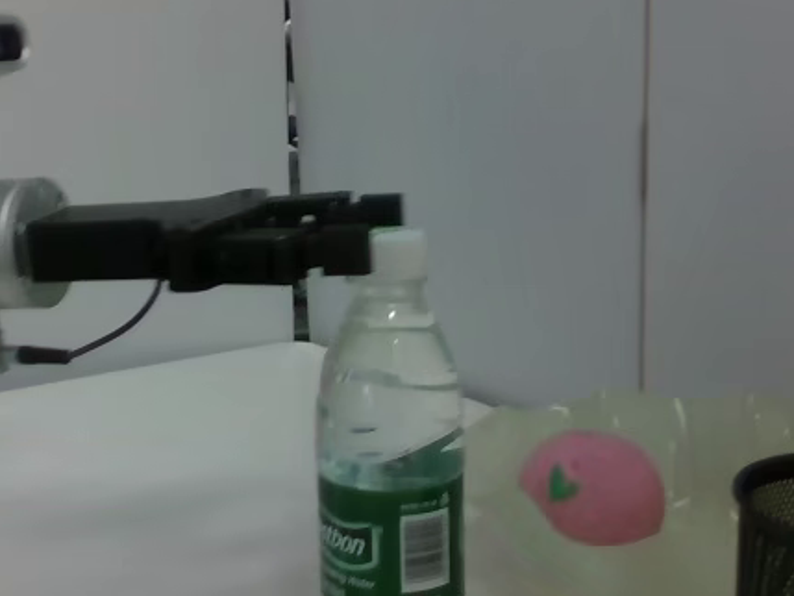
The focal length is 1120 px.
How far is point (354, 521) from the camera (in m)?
0.435
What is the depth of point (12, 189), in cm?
49.0
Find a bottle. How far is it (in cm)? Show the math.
Position in the image: (391, 404)
Endpoints: (319, 458), (462, 454)
Size in the image = √((462 − 319)² + (458 − 454)²) = 143 px
Actual size ≈ 5.6 cm
Depth = focal length × actual size / size in the image = 1120 × 5.6 / 143 = 43.9 cm
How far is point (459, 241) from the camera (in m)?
0.826
